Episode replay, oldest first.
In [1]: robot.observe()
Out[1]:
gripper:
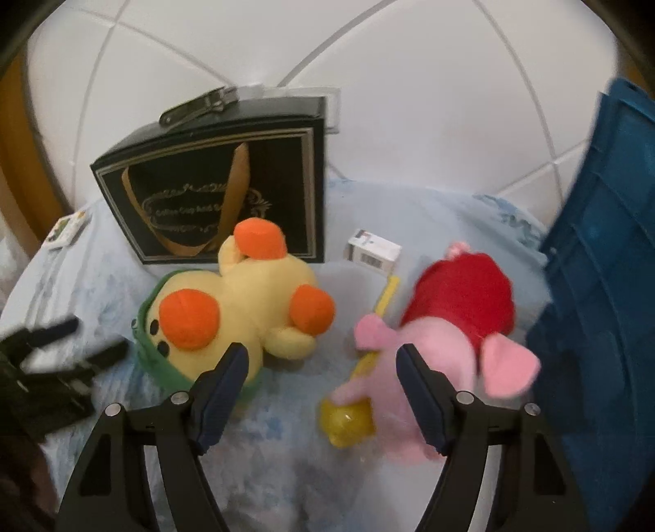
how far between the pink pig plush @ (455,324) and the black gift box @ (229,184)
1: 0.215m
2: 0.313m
1
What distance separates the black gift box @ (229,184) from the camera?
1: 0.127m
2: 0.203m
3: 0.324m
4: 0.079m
2
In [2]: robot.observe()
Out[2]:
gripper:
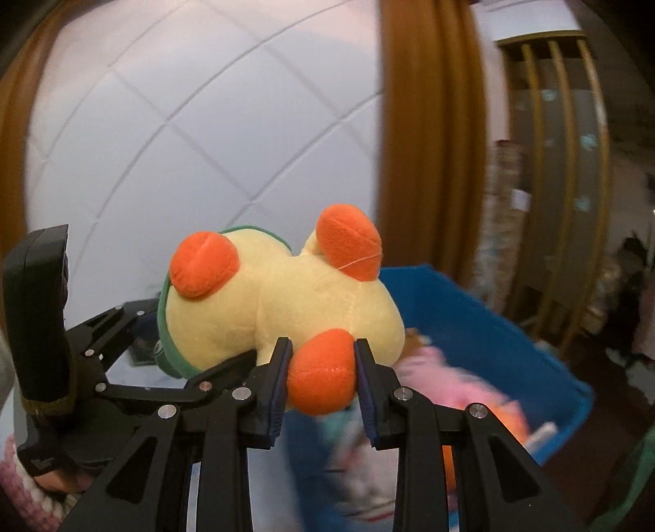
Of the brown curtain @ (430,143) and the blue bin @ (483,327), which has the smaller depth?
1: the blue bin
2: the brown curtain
1
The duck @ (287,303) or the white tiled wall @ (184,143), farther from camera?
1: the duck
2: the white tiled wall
2
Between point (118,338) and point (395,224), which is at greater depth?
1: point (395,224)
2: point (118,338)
1
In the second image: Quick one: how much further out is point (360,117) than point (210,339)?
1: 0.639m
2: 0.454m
1
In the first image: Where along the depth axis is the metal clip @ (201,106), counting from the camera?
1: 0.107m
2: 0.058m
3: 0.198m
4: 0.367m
3
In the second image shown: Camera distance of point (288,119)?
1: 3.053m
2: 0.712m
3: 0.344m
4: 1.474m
2
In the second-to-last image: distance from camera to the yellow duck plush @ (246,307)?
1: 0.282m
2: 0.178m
2
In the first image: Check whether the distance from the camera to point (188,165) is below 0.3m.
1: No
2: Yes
2
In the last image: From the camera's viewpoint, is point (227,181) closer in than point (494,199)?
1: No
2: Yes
2
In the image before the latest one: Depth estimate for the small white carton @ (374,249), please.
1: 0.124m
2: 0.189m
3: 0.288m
3
